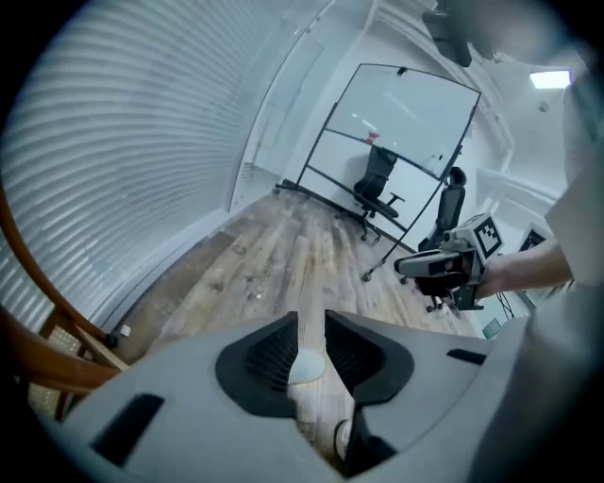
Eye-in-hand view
what is distance of the surface at (382, 168) to the camera
Reply in plain English. Answer: Depth: 1.52 meters.
Estimate depth: the surface at (196, 141). Reply in plain English. Answer: The camera is 0.34 meters from the surface at (196, 141).
Guess how far the surface at (377, 167) is from the lens. Reply in plain English. Answer: Roughly 1.49 meters from the viewpoint.
whats closer to the camera the surface at (205, 289) or the surface at (367, 154)
Reply in plain English. Answer: The surface at (205, 289) is nearer.
Give an estimate of the distance between the surface at (382, 168) and the surface at (377, 167). Reply in plain English. Answer: Roughly 0.10 meters in a straight line.
please estimate depth for the surface at (244, 153)
Reply in plain English. Answer: The surface at (244, 153) sits about 0.61 meters away.
What is the distance between the camera and the surface at (363, 158)? Reply in plain English. Answer: It's about 1.66 meters away.
